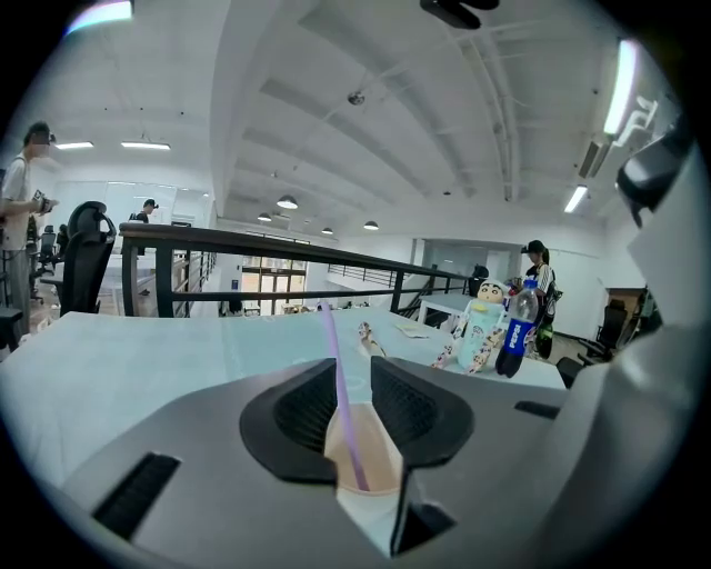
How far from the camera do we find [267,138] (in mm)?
3001

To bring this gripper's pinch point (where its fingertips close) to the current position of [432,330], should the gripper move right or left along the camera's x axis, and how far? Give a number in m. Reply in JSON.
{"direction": "right", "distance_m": 0.284}

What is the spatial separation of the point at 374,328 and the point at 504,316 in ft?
1.233

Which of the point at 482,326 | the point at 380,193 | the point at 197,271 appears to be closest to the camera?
the point at 482,326

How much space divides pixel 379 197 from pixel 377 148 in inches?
96.07

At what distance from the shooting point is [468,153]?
270.2 cm

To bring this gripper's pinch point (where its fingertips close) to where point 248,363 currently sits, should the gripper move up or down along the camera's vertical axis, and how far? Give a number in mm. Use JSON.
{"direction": "down", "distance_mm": 105}

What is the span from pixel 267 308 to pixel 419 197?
7.566 m

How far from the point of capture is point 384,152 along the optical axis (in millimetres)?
3509

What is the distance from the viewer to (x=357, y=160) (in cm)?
393.2

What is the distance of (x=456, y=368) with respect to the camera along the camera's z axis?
0.325m

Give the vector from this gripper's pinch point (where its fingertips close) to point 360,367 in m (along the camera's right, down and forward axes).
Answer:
(0.006, 0.123, 0.208)

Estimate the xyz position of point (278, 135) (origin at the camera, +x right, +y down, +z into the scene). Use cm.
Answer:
(-173.0, -334.1, 293.3)

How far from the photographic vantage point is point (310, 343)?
387 millimetres

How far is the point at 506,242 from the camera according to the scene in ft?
12.677

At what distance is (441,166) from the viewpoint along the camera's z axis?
351.4 cm

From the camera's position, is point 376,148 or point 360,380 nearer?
point 360,380

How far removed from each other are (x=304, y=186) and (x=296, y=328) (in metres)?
6.105

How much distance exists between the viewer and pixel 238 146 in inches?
118.34

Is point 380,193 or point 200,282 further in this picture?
point 380,193

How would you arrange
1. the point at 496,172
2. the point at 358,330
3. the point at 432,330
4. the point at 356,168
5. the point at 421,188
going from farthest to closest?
the point at 421,188 > the point at 356,168 > the point at 496,172 > the point at 432,330 > the point at 358,330

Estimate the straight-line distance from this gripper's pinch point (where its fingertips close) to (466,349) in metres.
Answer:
0.346

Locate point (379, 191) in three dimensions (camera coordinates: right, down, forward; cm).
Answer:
(92.3, -321.0, 560.8)

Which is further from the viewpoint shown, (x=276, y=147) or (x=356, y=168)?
(x=356, y=168)

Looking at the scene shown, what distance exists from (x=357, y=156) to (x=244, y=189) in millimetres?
4578

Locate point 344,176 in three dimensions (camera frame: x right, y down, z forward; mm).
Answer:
(-272, -3214, 4673)

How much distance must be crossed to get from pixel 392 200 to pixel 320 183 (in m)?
2.819
